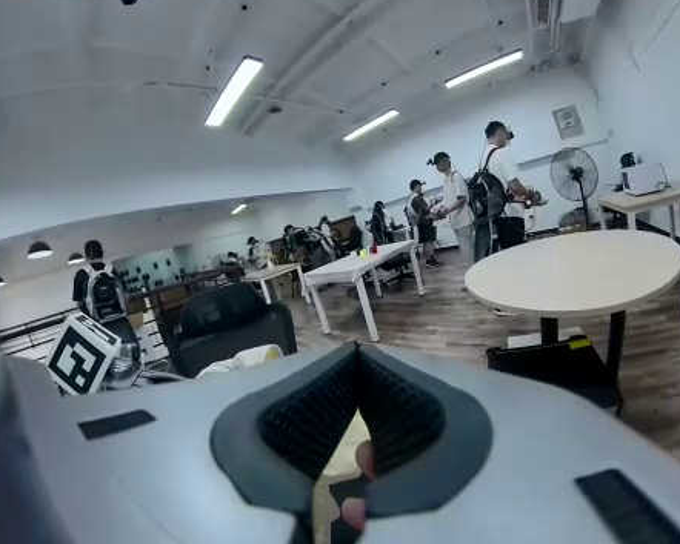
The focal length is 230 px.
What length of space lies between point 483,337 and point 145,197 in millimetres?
5388

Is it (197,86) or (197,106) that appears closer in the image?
(197,86)

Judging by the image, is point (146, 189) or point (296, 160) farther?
point (296, 160)

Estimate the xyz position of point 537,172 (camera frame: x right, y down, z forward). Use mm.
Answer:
(4616, -2116, 3938)

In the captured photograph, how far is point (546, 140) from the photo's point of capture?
3.461 meters

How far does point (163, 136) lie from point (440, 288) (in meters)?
5.807

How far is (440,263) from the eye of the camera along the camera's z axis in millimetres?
5005

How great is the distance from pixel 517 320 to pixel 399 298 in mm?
1930

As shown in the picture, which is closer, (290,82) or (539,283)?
(539,283)

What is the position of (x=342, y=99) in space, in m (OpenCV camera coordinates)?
(0.012, -3.777, 4.160)

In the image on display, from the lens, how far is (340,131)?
18.395 feet

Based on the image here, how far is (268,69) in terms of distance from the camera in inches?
113.90

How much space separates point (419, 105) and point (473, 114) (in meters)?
1.391

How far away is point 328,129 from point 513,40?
4.848m

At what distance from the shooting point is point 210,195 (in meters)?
4.144

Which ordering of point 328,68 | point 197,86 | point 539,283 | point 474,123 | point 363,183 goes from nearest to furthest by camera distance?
point 539,283, point 197,86, point 328,68, point 474,123, point 363,183

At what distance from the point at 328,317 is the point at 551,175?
5.509 metres

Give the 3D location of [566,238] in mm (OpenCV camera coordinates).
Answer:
(1593, -158, 1194)

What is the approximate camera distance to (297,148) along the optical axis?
18.118 ft

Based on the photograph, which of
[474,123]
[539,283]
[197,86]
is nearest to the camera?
[539,283]

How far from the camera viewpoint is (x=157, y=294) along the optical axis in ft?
11.821

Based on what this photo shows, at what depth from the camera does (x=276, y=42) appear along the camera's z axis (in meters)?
2.336

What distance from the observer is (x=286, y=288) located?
625.5 centimetres
